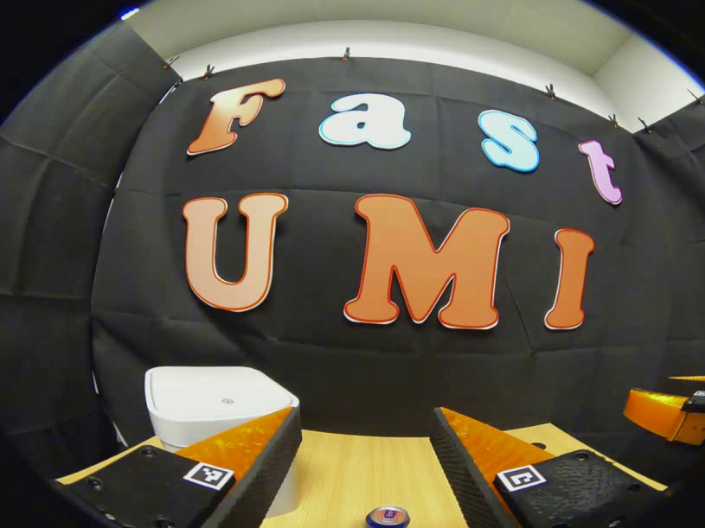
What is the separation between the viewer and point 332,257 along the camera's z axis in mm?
627

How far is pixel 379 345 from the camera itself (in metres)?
0.608

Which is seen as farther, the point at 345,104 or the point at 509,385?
the point at 345,104

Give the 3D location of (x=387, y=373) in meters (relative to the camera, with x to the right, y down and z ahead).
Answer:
(0.081, 0.296, 0.608)

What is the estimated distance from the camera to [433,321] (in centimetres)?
60.1

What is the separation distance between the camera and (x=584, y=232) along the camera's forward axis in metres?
0.598

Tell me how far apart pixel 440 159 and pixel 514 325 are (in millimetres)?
511

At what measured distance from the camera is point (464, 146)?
635 mm

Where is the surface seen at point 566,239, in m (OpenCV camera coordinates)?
(0.583, -0.090, 0.594)

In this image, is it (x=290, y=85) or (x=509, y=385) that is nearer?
(x=509, y=385)

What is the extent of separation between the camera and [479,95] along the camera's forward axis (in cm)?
64.9

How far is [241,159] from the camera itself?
0.678m

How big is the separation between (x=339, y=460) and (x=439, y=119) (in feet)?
3.386

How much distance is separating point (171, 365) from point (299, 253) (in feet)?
1.788

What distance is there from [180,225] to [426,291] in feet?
2.268

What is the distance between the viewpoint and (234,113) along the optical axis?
0.704 metres
